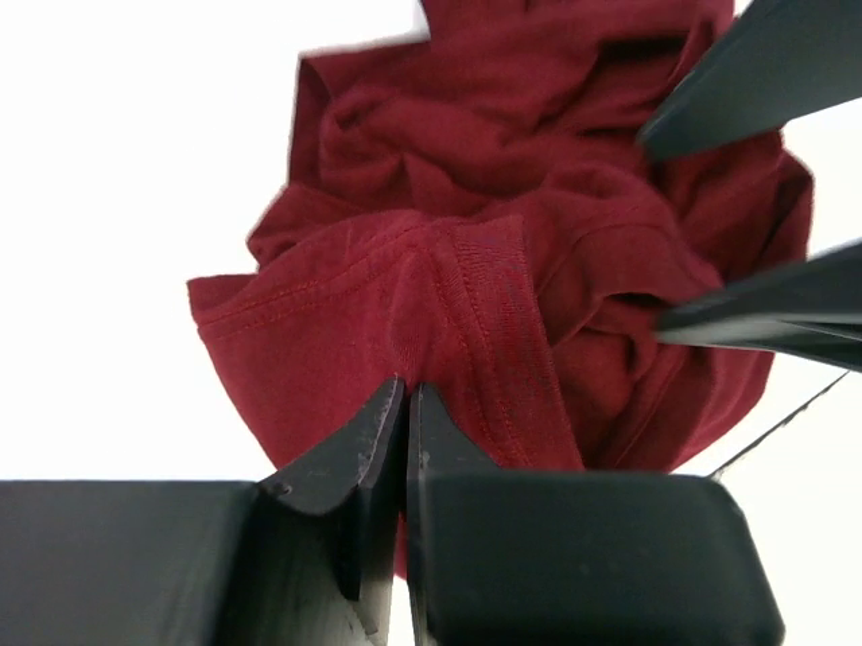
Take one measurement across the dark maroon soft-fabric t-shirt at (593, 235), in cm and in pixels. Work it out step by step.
Physical span ≈ 21.5 cm
Edge pixels: (252, 235), (807, 235)
Apparent span = 807 - 252 = 555 px
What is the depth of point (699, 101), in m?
0.138
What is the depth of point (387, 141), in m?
0.200
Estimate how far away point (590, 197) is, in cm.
17.3
